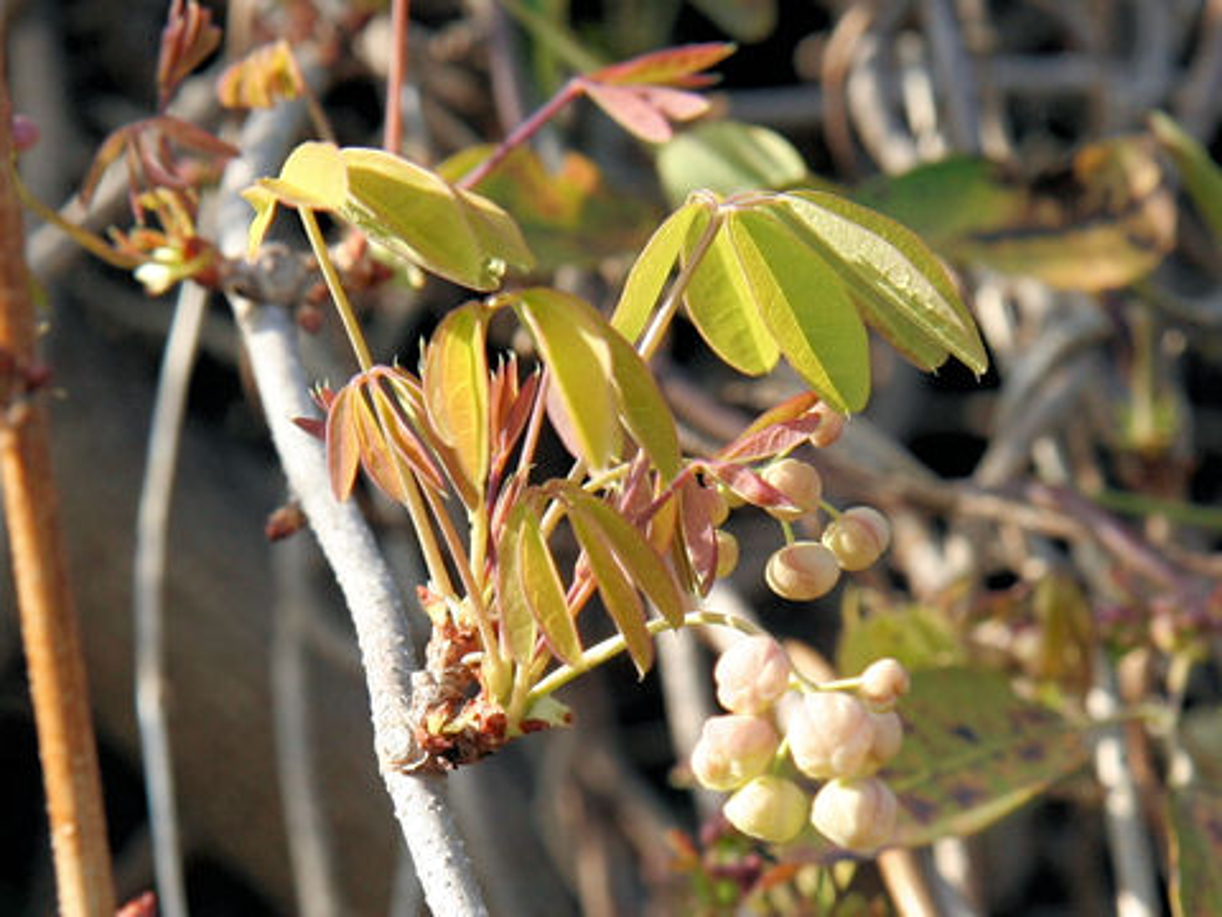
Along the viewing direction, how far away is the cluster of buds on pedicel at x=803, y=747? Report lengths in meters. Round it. ~0.28 m
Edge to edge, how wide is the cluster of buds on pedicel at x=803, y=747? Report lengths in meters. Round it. ~0.03 m
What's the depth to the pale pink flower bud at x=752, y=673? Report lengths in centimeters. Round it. ~28 cm
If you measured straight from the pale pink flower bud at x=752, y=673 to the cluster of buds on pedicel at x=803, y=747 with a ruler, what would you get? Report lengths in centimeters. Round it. ~1 cm
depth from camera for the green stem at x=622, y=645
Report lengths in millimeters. ~296 mm
